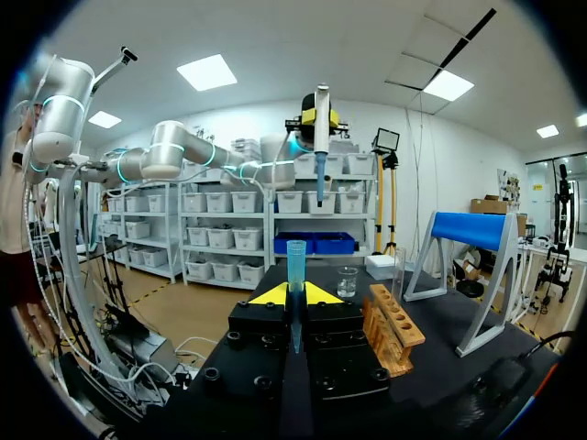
If you measured straight from pixel x=280, y=71 to pixel x=374, y=155 with a ruler, what would you get? Measure in m. Tell me briefly.
It comes to 1.49m.
Report the depth value at pixel x=261, y=239. Measure in m. Tell me briefly.
I'd estimate 2.21m.
Give the depth of pixel x=374, y=155 relative to the camera. Measure in m. Tell me briefly.
Close to 1.92m.
Which sits in front relative to the camera, pixel x=367, y=118 or pixel x=280, y=71? Tell me briefly.
It's pixel x=280, y=71.
Estimate the real-world distance between pixel x=257, y=206 and pixel x=339, y=82. Measure in m. Tell me briefly.
They're about 1.91m apart.
Tell me how far into the scene pixel x=339, y=82 sits, measured from the camera. Measure in m. Tell me briefly.
Approximately 2.05m.
Now find how far pixel x=180, y=133 is from pixel x=367, y=118. Measure in m. Tell me briefly.
That's roughly 2.66m.
